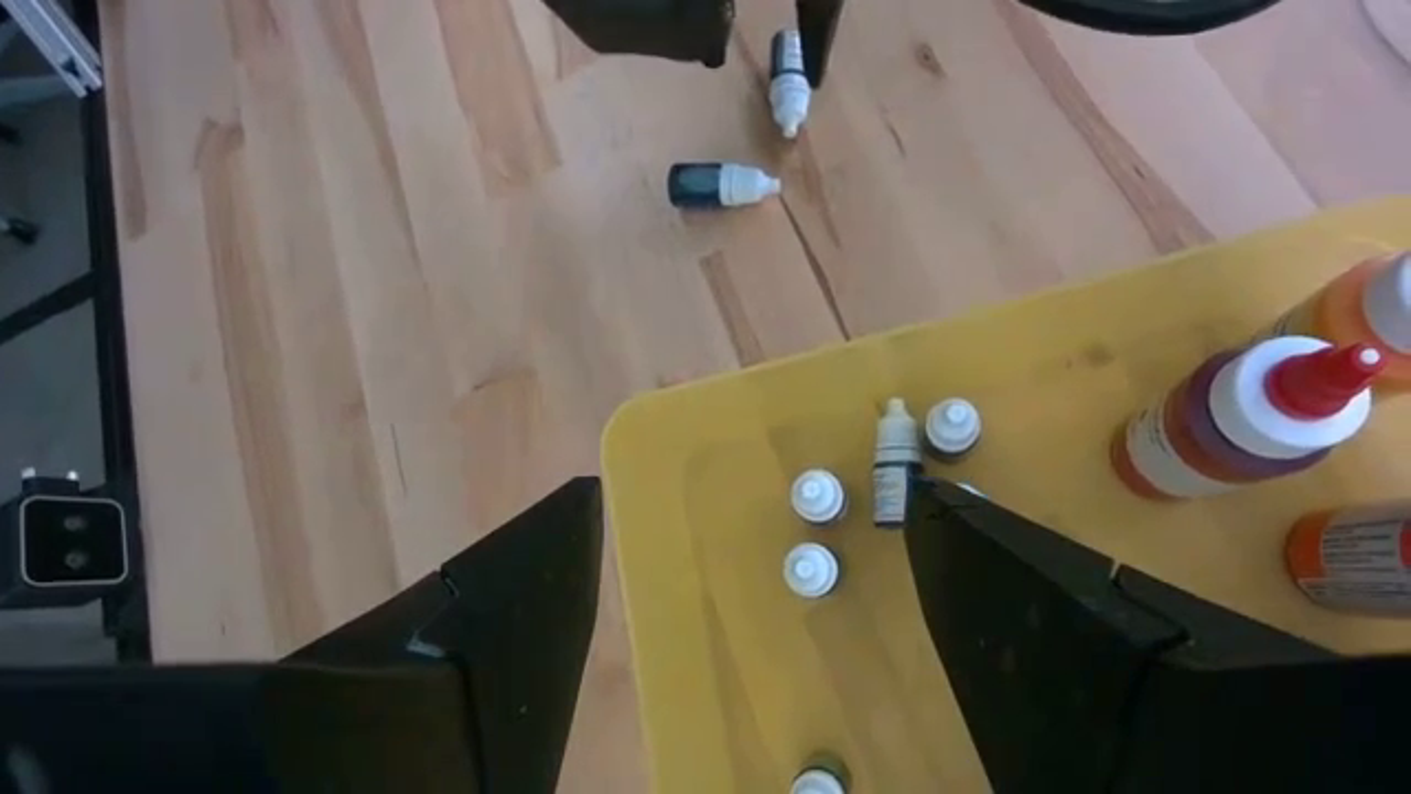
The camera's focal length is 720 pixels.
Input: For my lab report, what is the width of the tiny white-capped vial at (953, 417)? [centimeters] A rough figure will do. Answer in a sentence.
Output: For the tiny white-capped vial at (953, 417), the width is 2 centimeters.
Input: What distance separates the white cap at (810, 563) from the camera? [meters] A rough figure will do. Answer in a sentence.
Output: In camera coordinates, the white cap at (810, 563) has a depth of 0.24 meters.
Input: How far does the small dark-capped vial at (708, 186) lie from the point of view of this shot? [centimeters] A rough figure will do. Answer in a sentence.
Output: The small dark-capped vial at (708, 186) is at a depth of 31 centimeters.
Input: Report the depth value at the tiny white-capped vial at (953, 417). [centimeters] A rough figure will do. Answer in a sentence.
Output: Seen from the camera, the tiny white-capped vial at (953, 417) lies at a depth of 24 centimeters.
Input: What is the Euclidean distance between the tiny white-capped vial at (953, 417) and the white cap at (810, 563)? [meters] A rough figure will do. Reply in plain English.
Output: Straight-line distance, the tiny white-capped vial at (953, 417) to the white cap at (810, 563): 0.07 meters.
